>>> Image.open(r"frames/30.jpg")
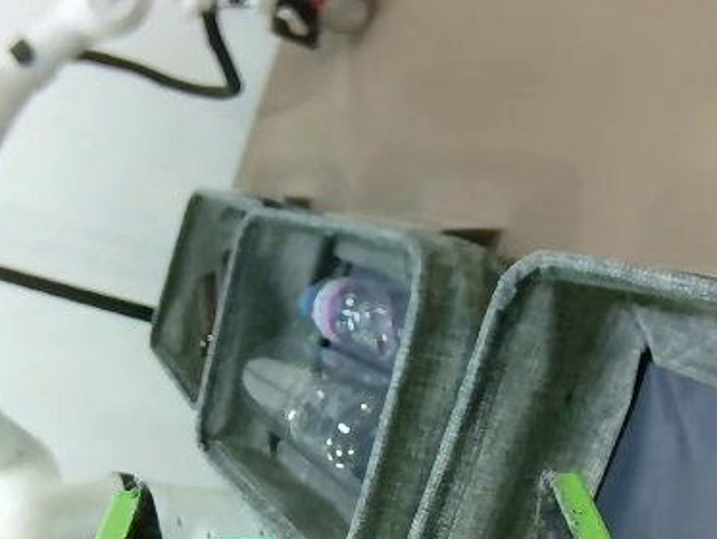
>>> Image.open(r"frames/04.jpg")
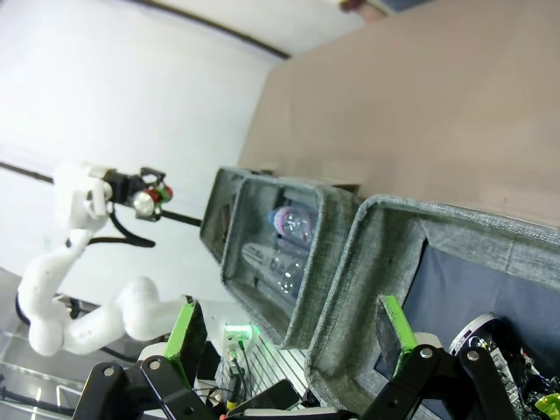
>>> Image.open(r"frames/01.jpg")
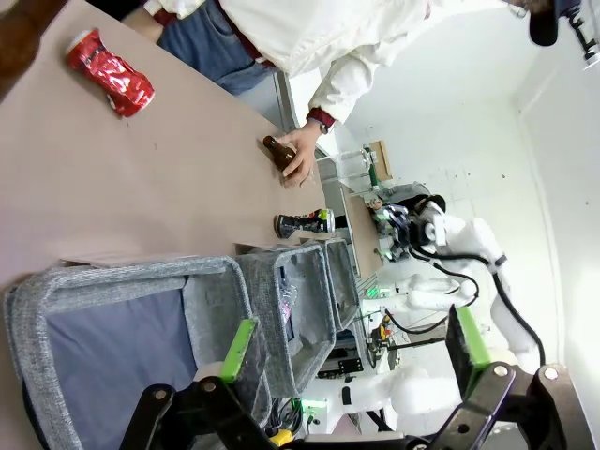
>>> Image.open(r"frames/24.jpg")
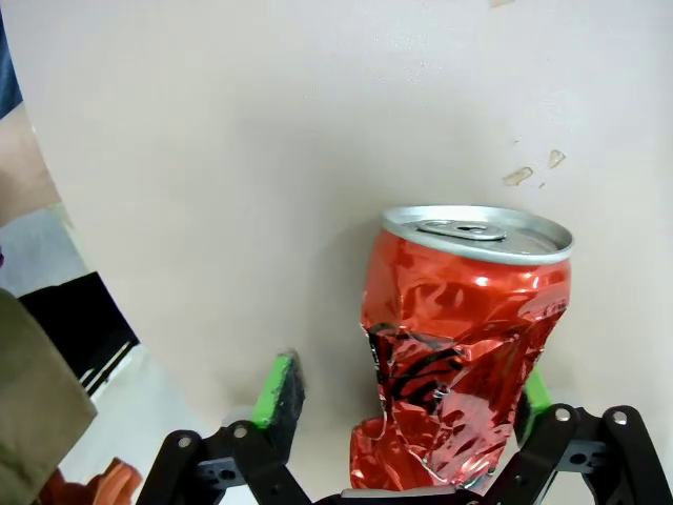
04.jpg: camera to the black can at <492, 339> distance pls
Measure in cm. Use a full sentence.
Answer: Measured from the camera, the black can at <492, 339> is 19.8 centimeters away.
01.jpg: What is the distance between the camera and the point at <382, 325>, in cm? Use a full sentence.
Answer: In camera coordinates, the point at <382, 325> has a depth of 216.4 centimeters.
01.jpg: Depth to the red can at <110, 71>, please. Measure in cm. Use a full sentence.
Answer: The distance from the camera to the red can at <110, 71> is 32.0 centimeters.
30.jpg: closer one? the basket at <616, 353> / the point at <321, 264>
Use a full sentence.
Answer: Between the basket at <616, 353> and the point at <321, 264>, the one more in the foreground is the basket at <616, 353>.
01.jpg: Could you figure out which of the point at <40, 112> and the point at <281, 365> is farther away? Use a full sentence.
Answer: Of the two, the point at <40, 112> and the point at <281, 365>, the farther is the point at <281, 365>.
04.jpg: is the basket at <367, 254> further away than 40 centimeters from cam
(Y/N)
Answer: N.
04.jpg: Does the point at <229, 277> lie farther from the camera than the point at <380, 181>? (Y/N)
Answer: Y.
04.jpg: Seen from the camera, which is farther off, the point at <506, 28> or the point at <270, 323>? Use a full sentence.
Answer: Of the point at <506, 28> and the point at <270, 323>, the more remote from the camera is the point at <270, 323>.
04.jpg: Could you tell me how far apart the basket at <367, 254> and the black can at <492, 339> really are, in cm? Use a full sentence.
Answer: The segment joining the basket at <367, 254> and the black can at <492, 339> has a length of 15.8 centimeters.
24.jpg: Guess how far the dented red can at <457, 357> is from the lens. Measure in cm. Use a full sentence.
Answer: The depth at the dented red can at <457, 357> is 8.3 centimeters.
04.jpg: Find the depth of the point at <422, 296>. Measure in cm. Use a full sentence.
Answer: The point at <422, 296> has a depth from the camera of 31.4 centimeters.
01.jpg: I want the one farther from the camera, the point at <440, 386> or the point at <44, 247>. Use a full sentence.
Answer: Of the point at <440, 386> and the point at <44, 247>, the more remote from the camera is the point at <440, 386>.
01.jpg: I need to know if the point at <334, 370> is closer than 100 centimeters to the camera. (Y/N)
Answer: N.
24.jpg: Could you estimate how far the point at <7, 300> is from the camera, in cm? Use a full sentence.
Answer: The depth of the point at <7, 300> is 47.2 centimeters.
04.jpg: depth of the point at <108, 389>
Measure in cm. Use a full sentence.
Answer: Along the camera's viewing axis, the point at <108, 389> is 8.1 centimeters out.
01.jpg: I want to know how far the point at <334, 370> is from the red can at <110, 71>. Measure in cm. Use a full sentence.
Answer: The estimated distance from the red can at <110, 71> to the point at <334, 370> is 207.7 centimeters.
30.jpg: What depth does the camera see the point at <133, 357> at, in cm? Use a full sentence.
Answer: The point at <133, 357> has a depth from the camera of 146.4 centimeters.
